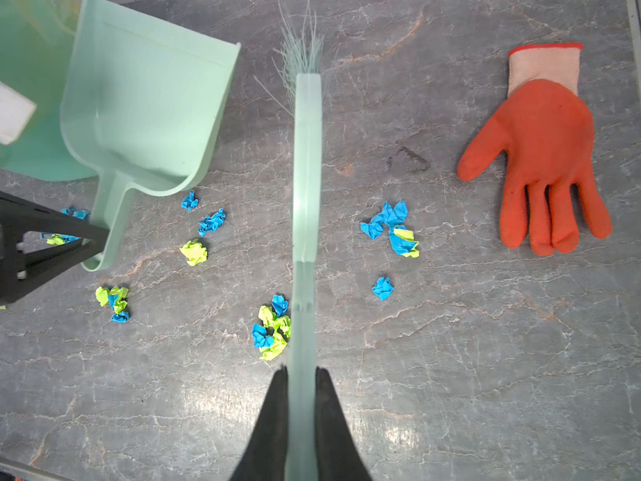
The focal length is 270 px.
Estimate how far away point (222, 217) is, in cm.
36.4
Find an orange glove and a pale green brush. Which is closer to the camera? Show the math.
Orange glove: pixel (546, 166), depth ≈ 27.5 cm
Pale green brush: pixel (306, 166), depth ≈ 9.4 cm
Comparison: 9.4 < 27.5
Answer: pale green brush
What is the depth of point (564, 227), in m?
0.269
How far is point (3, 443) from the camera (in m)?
0.391
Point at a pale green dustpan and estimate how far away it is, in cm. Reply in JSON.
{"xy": [151, 108], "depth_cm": 24.4}
